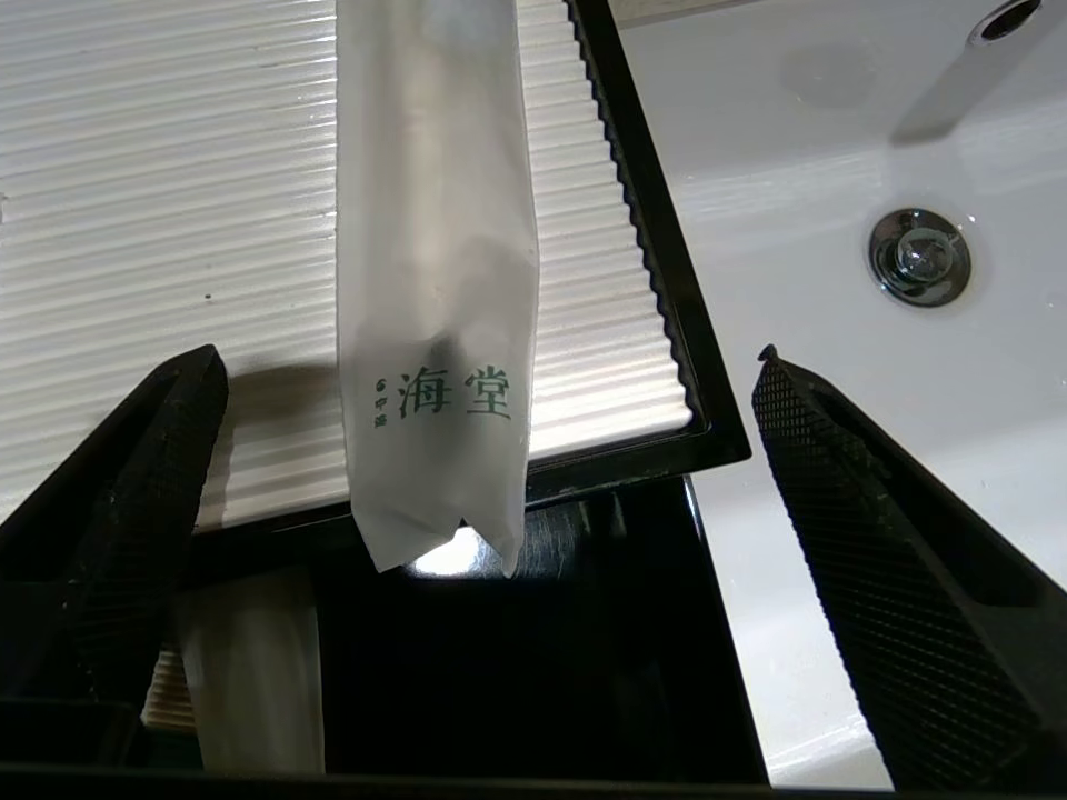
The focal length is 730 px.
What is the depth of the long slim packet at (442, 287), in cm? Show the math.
Actual size ~ 3.8 cm
Edge pixels: (338, 287), (538, 287)
Size in the image = 538 - 338 = 200 px
Distance from the camera = focal length * actual size / size in the image = 730 * 3.8 / 200 = 13.9 cm
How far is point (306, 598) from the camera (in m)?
0.165
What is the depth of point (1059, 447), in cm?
33.8
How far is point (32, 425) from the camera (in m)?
0.133
